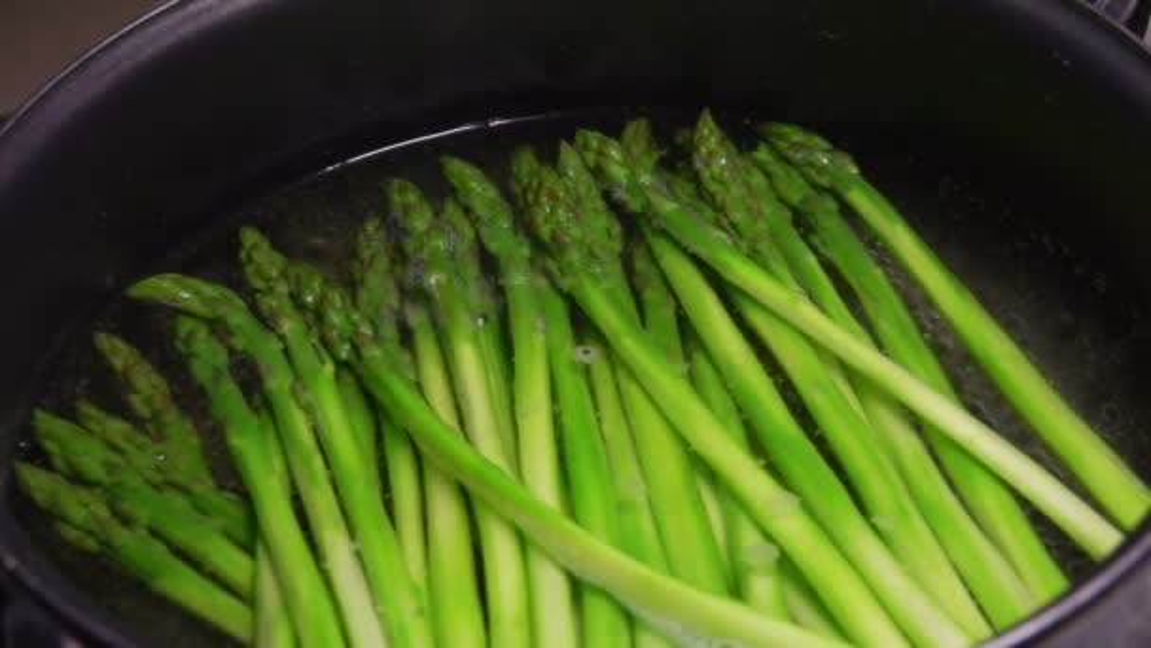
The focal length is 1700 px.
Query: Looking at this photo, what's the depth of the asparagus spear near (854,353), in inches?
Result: Approx. 16.0 inches
